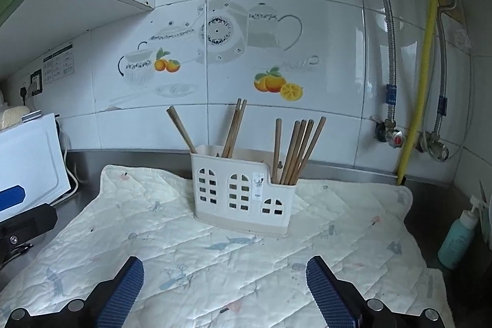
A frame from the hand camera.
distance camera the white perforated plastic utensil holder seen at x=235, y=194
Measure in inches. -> about 15.9in
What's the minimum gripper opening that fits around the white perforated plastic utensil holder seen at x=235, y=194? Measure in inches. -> about 7.3in
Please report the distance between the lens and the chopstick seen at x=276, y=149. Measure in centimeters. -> about 30.4cm
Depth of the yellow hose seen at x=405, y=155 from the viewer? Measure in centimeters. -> about 37.7cm
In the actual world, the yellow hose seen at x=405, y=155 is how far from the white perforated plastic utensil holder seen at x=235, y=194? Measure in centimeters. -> about 39.1cm
